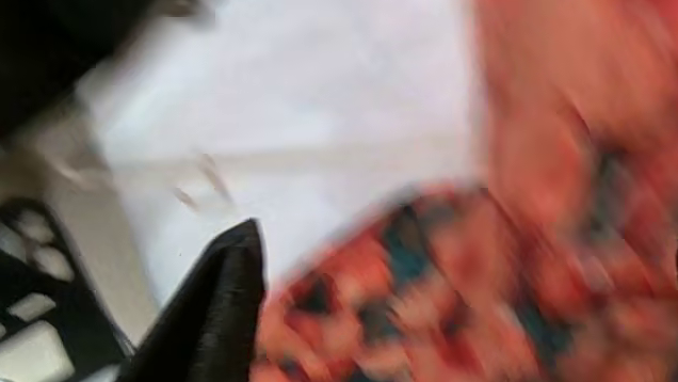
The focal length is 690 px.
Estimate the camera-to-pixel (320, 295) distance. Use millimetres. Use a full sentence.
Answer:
The distance between the lens and pixel (320, 295) is 583 millimeters.
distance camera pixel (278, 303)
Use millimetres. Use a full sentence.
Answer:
The camera is separated from pixel (278, 303) by 582 millimeters.
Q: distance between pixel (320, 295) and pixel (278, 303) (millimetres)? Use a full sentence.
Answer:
The distance of pixel (320, 295) from pixel (278, 303) is about 36 millimeters.
